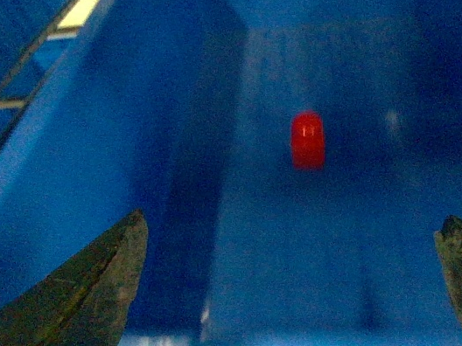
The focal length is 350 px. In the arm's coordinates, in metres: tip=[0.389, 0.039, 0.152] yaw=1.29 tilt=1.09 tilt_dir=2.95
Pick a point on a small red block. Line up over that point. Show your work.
Small red block: pixel (307, 140)
Where the gripper would land: (314, 310)
Error right in the image ≈ 0.004 m
Error up in the image ≈ 0.135 m
Image right, in the arm's axes = (cos(yaw), sin(yaw)) = (cos(1.29), sin(1.29)) = (0.277, 0.961)
Image up, in the arm's axes = (-sin(yaw), cos(yaw)) = (-0.961, 0.277)
Move = error right × image right + error up × image up = 0.004 × (0.277, 0.961) + 0.135 × (-0.961, 0.277) = (-0.129, 0.041) m
New position = tip + move = (0.389, 0.039) + (-0.129, 0.041) = (0.260, 0.080) m
Length of the move = √((-0.129)² + 0.041²) = 0.135 m
Lined up before moving (within 0.02 m)? 0.135 ≥ 0.02, so no
